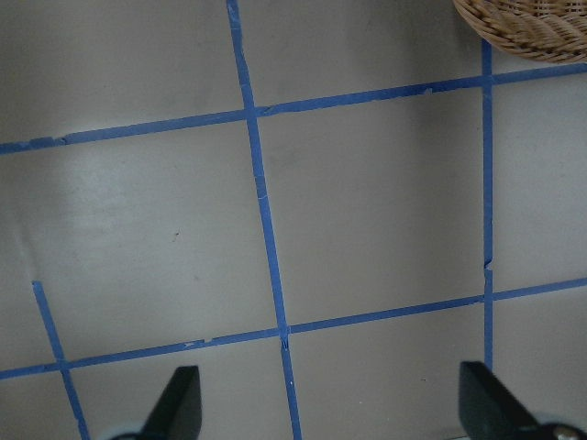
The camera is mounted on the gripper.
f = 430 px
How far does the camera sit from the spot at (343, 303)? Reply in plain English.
The picture puts the spot at (343, 303) at a depth of 47.5 centimeters.
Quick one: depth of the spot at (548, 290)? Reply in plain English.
Along the camera's viewing axis, the spot at (548, 290) is 49.1 centimeters out.
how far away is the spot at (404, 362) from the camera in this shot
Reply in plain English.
Along the camera's viewing axis, the spot at (404, 362) is 50.2 centimeters out.
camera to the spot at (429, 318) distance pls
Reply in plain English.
The z-distance from the camera to the spot at (429, 318) is 48.8 centimeters.
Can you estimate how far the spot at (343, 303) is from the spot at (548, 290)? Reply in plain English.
The segment joining the spot at (548, 290) and the spot at (343, 303) has a length of 24.0 centimeters.
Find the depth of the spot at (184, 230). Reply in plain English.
Looking through the camera, the spot at (184, 230) is about 43.7 centimeters away.
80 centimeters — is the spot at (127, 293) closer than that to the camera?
Yes
